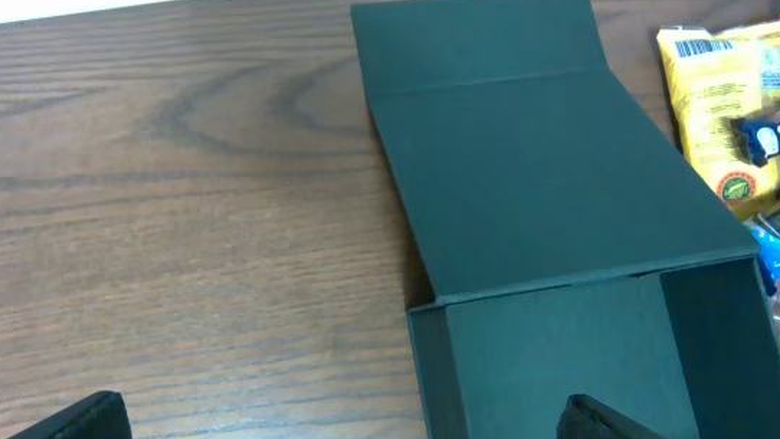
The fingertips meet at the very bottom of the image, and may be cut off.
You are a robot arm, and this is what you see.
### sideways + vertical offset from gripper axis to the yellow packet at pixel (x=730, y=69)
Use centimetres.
30.1 centimeters right; 4.2 centimeters up.

